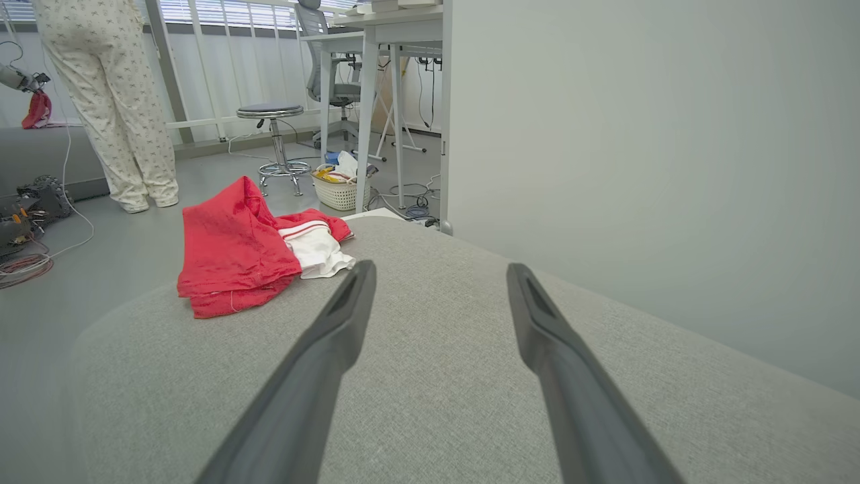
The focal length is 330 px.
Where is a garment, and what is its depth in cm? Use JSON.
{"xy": [240, 267], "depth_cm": 39.3}
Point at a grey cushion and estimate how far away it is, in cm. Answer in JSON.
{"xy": [440, 421], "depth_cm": 25.7}
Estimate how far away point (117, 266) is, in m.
1.187
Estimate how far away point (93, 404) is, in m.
0.298
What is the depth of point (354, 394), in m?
0.281
